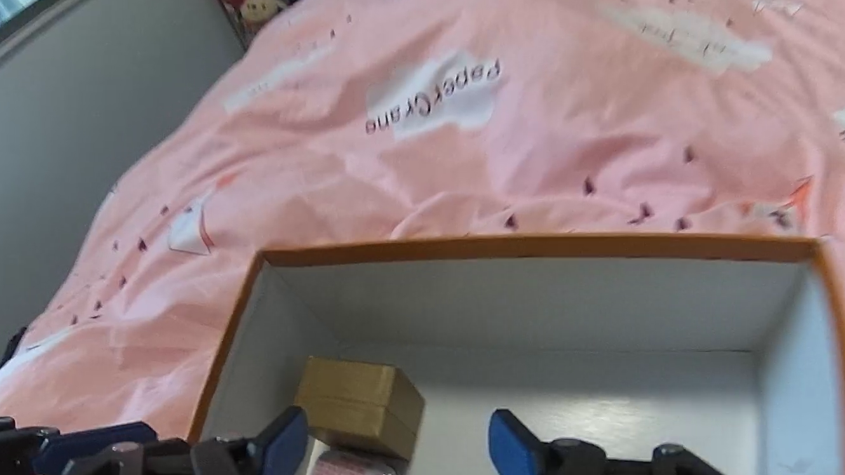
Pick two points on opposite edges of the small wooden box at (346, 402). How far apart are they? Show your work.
Physical size ≈ 7.7 cm
Edges: (297, 393), (420, 416)
Size in pixels = √((420 − 297)² + (416 − 393)²) = 125 px
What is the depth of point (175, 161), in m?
0.593
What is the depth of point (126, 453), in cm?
8.2
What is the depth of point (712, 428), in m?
0.231
